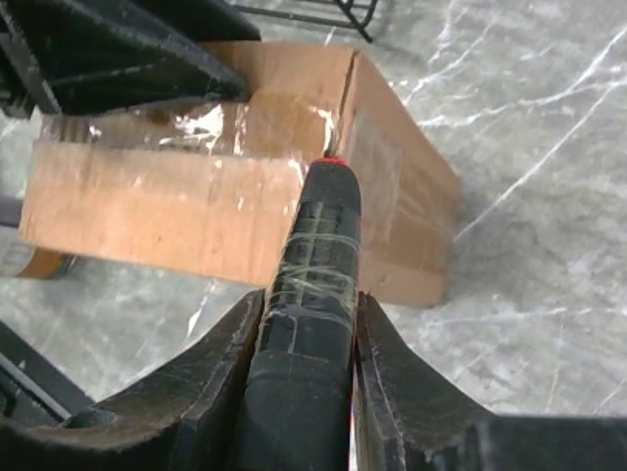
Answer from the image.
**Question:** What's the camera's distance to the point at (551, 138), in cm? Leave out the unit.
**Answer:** 41.2

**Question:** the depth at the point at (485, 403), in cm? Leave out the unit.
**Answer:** 40.9

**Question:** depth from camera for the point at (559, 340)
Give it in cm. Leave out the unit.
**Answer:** 39.4

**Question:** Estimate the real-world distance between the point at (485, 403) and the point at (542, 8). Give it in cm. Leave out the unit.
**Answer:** 28.0

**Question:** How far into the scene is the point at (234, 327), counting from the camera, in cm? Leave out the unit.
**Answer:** 12.0

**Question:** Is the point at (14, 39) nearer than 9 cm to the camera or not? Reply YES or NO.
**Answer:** NO.

